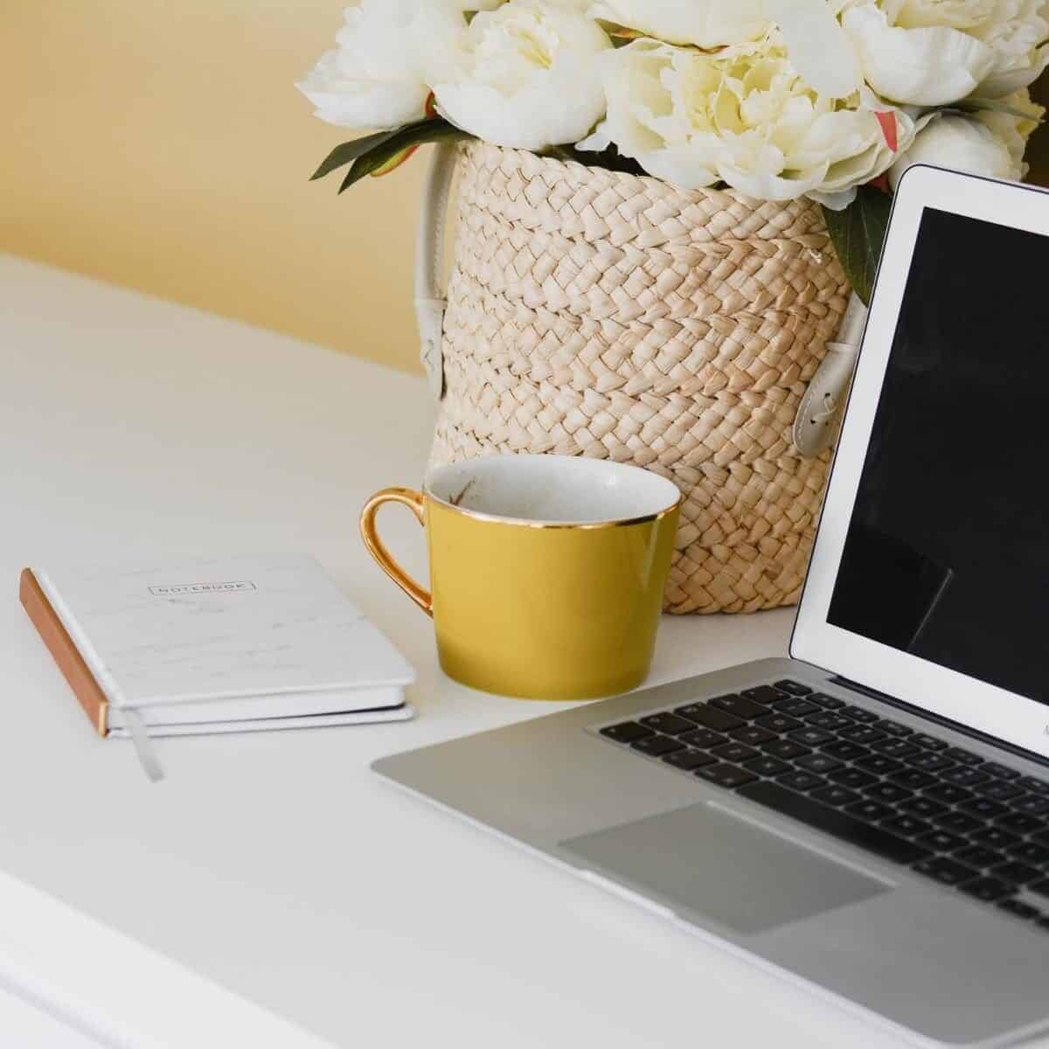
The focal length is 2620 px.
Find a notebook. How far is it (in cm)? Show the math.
Position in the image: (216, 645)
Endpoints: (33, 623), (411, 670)
Span in pixels = sqrt((411 - 33)^2 + (670 - 623)^2) = 381 px
Physical span ≈ 14.6 cm
Depth = focal length * physical span / span in pixels = 2620 * 14.6 / 381 = 100.4 cm
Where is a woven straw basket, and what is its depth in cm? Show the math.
Position in the image: (641, 350)
Endpoints: (436, 162), (817, 514)
Span in pixels = sqrt((817 - 436)^2 + (514 - 162)^2) = 519 px
Physical span ≈ 21.2 cm
Depth = focal length * physical span / span in pixels = 2620 * 21.2 / 519 = 107.0 cm
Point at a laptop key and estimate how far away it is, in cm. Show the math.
Position in the image: (833, 822)
Endpoints: (746, 786), (927, 857)
Span in pixels = sqrt((927 - 746)^2 + (857 - 786)^2) = 194 px
Physical span ≈ 6.8 cm
Depth = focal length * physical span / span in pixels = 2620 * 6.8 / 194 = 91.8 cm
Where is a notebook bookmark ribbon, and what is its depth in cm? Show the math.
Position in the image: (142, 745)
Endpoints: (127, 707), (158, 781)
Span in pixels = sqrt((158 - 127)^2 + (781 - 707)^2) = 80 px
Physical span ≈ 2.9 cm
Depth = focal length * physical span / span in pixels = 2620 * 2.9 / 80 = 95.0 cm
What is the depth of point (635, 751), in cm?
96.5
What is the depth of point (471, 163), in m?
1.099
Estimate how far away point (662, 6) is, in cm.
100.3
